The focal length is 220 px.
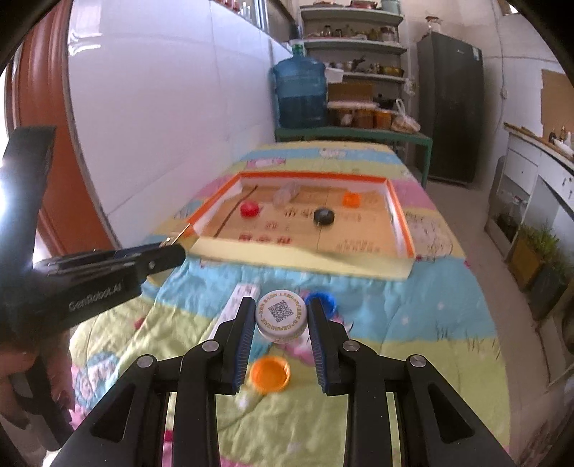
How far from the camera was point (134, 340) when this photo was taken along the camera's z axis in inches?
7.19

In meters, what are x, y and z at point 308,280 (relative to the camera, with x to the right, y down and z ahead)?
(0.027, 0.036, 0.234)

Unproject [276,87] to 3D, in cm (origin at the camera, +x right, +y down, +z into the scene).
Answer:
(-3.6, -80.5, 91.6)

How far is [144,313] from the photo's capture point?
0.212 meters

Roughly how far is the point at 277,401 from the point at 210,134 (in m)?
0.577

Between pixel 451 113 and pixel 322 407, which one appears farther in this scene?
pixel 451 113

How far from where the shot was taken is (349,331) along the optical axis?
182mm

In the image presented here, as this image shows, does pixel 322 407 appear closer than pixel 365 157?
Yes

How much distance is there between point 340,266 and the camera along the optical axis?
0.230m

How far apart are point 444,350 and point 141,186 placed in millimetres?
476

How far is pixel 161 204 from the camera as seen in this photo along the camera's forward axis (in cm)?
37.5

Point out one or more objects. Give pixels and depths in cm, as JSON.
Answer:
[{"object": "white QR-code cap", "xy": [281, 318], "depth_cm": 11.5}]

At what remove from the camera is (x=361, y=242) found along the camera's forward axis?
0.900 feet

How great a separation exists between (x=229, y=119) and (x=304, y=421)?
0.704 m

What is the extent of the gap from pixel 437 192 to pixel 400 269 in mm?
1840

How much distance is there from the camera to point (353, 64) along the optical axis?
1.456 m

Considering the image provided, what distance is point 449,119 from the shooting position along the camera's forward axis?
128.8 cm
